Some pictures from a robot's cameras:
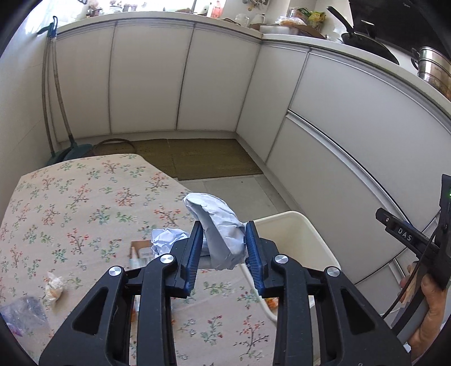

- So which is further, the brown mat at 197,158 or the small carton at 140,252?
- I'd go with the brown mat.
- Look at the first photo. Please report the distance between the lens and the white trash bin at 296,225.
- It's about 0.429 metres away.
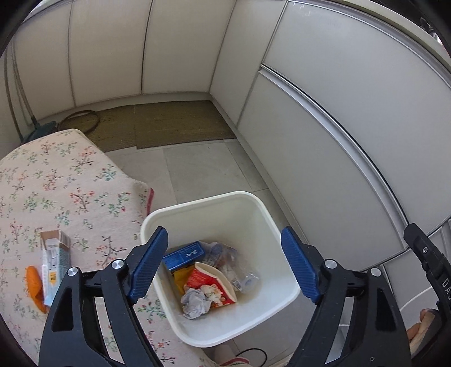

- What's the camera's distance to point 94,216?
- 0.222 metres or so.
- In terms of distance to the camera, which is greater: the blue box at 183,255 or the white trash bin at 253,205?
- It's the blue box.
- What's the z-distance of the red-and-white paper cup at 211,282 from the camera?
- About 0.378 metres from the camera.
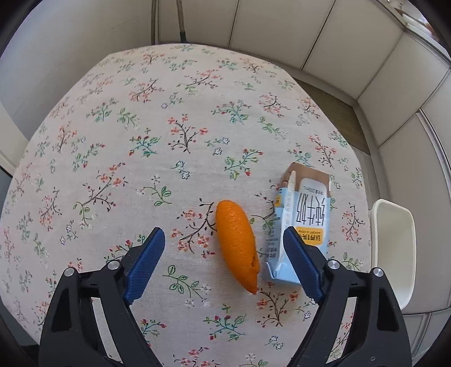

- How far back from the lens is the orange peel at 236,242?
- Approximately 0.133 metres.
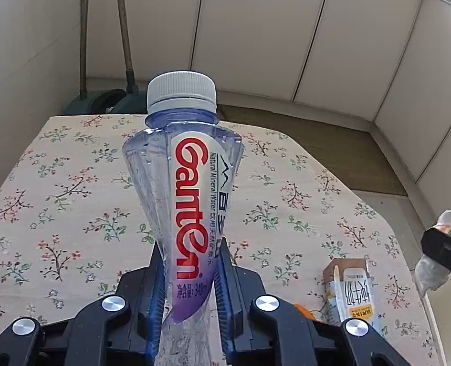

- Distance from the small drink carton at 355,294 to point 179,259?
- Straight line: 0.294 metres.
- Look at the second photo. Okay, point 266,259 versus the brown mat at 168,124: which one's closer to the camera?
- It's point 266,259.
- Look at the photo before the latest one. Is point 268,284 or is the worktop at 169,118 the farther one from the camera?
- The farther one is the worktop at 169,118.
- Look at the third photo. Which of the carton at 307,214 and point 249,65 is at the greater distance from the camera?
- The farther one is point 249,65.
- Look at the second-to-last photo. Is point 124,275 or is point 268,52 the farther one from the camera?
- That's point 268,52.
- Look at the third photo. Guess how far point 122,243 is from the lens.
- Roughly 0.141 metres.
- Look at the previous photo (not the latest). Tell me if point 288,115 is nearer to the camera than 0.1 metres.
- no
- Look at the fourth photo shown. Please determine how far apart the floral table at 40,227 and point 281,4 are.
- I get 0.920 metres.
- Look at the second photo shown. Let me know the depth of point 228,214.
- Close to 0.348 metres.
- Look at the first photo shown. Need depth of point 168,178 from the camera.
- Roughly 0.429 metres from the viewpoint.
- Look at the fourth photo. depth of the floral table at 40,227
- Close to 0.304 metres.
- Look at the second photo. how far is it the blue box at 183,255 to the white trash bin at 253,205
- approx 0.217 metres
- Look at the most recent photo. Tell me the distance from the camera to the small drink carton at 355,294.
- Depth: 0.307 metres.
